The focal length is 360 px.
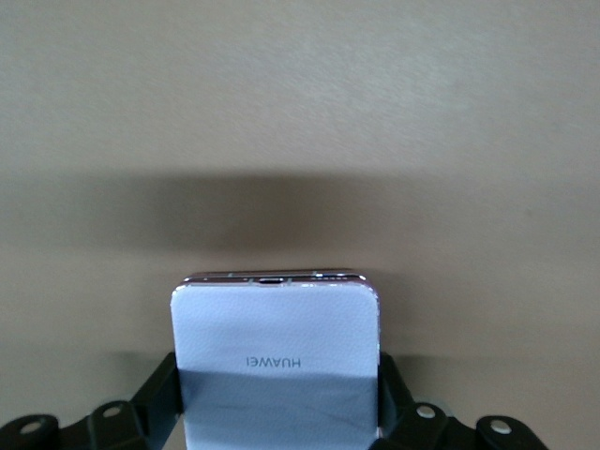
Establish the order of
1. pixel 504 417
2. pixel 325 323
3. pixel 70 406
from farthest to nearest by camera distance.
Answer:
pixel 70 406
pixel 325 323
pixel 504 417

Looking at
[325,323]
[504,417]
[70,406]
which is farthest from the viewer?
[70,406]

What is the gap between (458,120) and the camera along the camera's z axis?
0.121 metres

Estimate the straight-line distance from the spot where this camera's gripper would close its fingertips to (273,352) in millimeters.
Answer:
41

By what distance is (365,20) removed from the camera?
0.114 m

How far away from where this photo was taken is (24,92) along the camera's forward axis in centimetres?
12.2

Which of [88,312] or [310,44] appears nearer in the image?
[310,44]

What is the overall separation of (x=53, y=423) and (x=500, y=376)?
0.154 meters

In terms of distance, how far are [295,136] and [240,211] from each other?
33mm

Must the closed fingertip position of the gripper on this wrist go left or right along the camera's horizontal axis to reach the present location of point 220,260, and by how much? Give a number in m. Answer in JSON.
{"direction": "left", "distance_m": 0.020}

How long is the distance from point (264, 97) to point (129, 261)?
78 mm

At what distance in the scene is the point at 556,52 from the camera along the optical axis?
0.377ft

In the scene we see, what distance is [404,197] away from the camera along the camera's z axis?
0.417ft

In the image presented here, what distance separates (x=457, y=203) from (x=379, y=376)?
0.227ft

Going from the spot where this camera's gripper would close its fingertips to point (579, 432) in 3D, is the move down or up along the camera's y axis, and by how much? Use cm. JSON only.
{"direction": "down", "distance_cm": 2.1}

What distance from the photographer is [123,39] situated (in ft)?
0.385

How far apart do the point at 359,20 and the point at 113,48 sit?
0.080 metres

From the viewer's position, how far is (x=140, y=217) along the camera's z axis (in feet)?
0.431

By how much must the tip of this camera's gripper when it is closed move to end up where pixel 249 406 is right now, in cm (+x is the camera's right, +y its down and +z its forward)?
(-0.9, 0.2, -3.3)

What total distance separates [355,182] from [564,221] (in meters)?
0.076

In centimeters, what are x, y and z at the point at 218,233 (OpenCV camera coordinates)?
(-3.0, 0.2, 13.2)

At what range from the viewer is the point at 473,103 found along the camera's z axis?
0.391ft

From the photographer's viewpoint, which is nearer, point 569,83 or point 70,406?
point 569,83

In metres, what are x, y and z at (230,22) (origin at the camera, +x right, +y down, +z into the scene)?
(-0.023, -0.066, 0.115)

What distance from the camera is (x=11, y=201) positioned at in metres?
0.131

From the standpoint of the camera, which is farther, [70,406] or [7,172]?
[70,406]

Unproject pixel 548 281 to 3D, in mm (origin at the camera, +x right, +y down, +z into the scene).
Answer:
(91, 19, 133)
